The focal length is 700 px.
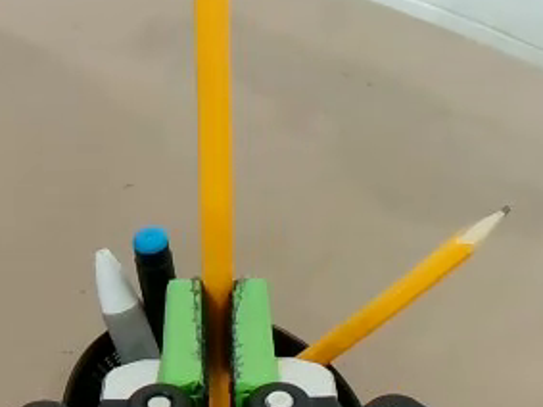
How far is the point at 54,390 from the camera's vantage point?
272 millimetres

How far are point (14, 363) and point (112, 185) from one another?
137mm

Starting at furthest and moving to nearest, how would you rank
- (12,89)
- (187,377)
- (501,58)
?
(501,58) > (12,89) > (187,377)

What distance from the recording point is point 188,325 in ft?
0.43

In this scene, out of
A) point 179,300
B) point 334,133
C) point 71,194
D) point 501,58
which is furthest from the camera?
point 501,58

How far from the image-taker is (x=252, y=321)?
5.19 inches

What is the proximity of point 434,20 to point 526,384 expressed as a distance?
1395 mm

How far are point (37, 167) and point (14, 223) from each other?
0.165 ft

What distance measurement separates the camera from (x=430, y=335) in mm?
368

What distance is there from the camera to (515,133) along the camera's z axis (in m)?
0.60

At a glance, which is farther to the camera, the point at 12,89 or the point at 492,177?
the point at 492,177

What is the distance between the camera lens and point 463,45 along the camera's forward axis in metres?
0.74

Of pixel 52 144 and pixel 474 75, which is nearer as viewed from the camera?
pixel 52 144

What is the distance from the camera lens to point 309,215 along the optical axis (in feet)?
1.37

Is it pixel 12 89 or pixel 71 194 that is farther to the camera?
pixel 12 89

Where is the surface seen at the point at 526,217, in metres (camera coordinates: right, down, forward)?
(0.189, 0.013, 0.493)

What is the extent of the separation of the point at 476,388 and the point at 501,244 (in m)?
0.14

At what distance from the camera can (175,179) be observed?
40.8cm

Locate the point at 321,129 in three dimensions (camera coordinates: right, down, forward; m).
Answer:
(0.037, -0.053, 0.503)

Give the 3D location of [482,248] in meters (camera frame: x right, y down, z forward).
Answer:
(0.139, 0.031, 0.445)

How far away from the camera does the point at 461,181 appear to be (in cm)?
50.6

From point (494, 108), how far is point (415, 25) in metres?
0.16

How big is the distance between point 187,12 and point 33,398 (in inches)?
16.37
